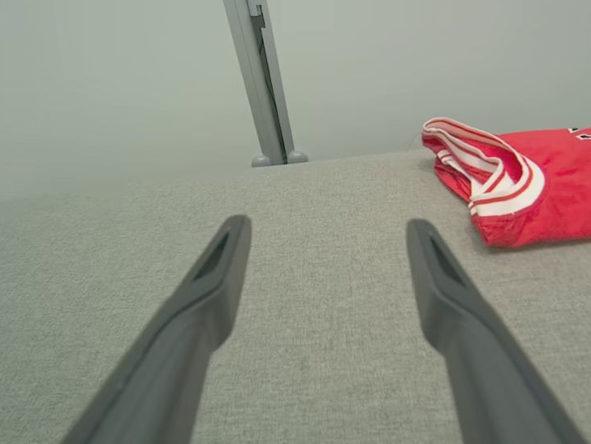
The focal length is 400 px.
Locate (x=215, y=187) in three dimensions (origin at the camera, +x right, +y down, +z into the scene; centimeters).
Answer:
(-8.6, -3.8, 44.1)

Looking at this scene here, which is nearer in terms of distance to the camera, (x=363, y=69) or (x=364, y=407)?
(x=364, y=407)

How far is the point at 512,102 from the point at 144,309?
651mm

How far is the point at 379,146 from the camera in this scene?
0.725 metres

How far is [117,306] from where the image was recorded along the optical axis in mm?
299

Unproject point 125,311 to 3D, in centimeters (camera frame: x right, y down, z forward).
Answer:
(-11.9, 6.2, 29.3)

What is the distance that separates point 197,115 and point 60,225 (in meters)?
0.370

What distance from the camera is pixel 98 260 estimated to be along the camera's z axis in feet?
1.151

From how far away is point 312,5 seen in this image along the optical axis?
1.974 feet

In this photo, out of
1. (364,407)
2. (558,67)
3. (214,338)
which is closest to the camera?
(214,338)

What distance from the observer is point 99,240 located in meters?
0.382

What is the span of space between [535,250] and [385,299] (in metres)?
0.117

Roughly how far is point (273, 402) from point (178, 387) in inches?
6.51

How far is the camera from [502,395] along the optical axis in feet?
0.200

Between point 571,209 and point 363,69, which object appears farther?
point 363,69

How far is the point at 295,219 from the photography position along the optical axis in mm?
350

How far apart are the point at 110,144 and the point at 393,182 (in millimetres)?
612

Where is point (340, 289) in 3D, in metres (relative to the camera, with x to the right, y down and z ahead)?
(0.031, 0.045, 0.271)

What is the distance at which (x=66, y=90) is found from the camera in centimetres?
73.2

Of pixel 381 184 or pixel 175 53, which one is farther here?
pixel 175 53

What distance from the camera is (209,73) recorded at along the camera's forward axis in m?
0.684

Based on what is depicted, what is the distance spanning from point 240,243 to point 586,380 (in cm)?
20.5

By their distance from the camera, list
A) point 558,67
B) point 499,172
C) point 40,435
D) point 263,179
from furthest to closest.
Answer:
1. point 558,67
2. point 263,179
3. point 499,172
4. point 40,435
